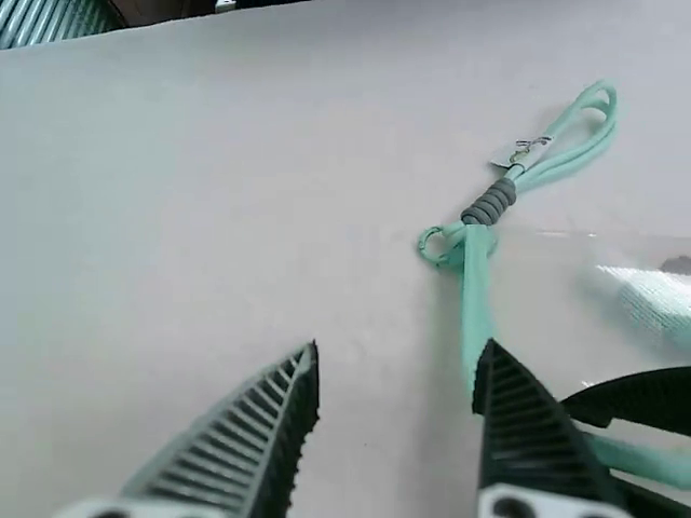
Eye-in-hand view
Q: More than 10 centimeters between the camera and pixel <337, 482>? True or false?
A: True
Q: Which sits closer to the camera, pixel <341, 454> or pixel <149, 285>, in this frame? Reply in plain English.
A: Pixel <341, 454> is closer to the camera.
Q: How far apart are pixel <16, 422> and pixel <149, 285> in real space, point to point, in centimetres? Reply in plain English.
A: It comes to 10.0 centimeters.
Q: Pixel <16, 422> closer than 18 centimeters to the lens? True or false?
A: False
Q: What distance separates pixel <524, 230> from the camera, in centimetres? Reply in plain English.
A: About 27.7 centimeters.
